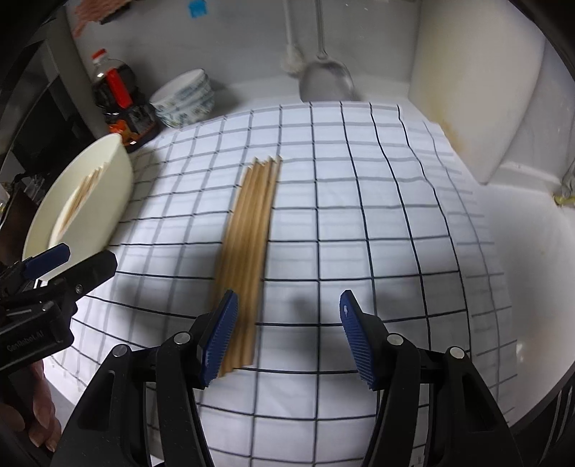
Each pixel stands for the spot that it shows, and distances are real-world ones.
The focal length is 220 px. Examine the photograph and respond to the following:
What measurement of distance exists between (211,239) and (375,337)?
0.189 meters

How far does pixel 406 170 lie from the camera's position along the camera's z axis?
0.238m

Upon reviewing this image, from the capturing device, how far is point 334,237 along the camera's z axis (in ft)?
0.685

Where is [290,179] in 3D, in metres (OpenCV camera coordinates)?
(0.002, -0.077, 0.252)

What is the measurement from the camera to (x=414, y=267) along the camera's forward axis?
18.2 cm

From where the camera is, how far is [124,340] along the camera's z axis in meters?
0.171

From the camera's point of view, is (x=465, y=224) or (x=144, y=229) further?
(x=144, y=229)

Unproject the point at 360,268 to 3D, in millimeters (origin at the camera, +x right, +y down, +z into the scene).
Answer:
(64, 21, 190)

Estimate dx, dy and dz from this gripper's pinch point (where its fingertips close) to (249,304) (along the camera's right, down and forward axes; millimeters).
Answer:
(-34, 14, 50)

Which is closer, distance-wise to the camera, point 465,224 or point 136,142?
point 465,224

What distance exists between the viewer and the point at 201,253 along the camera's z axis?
0.707 feet

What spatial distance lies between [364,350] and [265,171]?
23.3cm

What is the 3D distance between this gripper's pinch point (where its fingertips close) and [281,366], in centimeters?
6.4

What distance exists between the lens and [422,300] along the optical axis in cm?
16.5

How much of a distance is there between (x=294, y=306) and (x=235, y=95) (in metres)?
0.436

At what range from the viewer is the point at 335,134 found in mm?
286

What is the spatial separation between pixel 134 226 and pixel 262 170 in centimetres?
19.0

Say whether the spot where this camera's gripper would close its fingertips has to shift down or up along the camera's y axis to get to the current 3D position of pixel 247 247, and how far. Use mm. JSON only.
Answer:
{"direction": "up", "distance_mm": 34}

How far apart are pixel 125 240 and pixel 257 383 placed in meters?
0.243

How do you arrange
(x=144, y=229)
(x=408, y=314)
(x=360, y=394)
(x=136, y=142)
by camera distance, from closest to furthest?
(x=360, y=394) → (x=408, y=314) → (x=144, y=229) → (x=136, y=142)

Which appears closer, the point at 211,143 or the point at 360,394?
the point at 360,394

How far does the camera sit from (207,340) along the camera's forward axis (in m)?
0.076

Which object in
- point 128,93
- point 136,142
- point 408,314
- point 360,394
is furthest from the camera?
point 136,142

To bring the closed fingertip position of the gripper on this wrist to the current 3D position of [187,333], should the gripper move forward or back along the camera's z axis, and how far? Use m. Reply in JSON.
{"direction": "back", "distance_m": 0.052}

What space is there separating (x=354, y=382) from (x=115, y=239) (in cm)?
33.0

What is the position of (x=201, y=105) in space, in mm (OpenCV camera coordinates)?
(-155, -246, 313)

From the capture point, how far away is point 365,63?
1.031 feet
